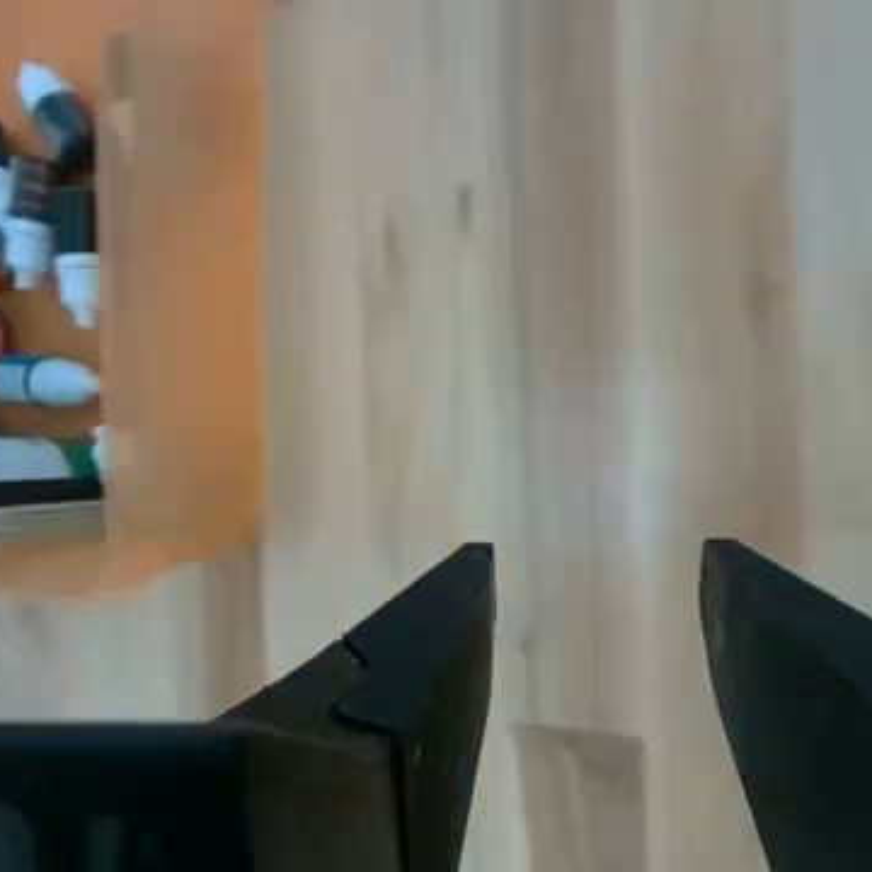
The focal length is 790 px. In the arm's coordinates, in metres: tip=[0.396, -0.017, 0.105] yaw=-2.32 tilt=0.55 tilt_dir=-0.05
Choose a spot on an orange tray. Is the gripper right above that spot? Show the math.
Orange tray: pixel (187, 289)
Going straight down, the gripper lands at: (717, 537)
Gap right in the picture ≈ -0.147 m
Gap up in the picture ≈ 0.072 m
Picture right, in the arm's axes = (cos(yaw), sin(yaw)) = (cos(-2.32), sin(-2.32)) = (-0.681, -0.732)
Picture up, in the arm's axes = (-sin(yaw), cos(yaw)) = (0.732, -0.681)
Move = gap right · picture right + gap up · picture up = -0.147 · (-0.681, -0.732) + 0.072 · (0.732, -0.681) = (0.153, 0.059) m
New position = tip + move = (0.396, -0.017) + (0.153, 0.059) = (0.549, 0.042) m
Length of the move = √(0.153² + 0.059²) = 0.164 m
Lined up (within 0.02 m)? 0.164 ≥ 0.02, so no
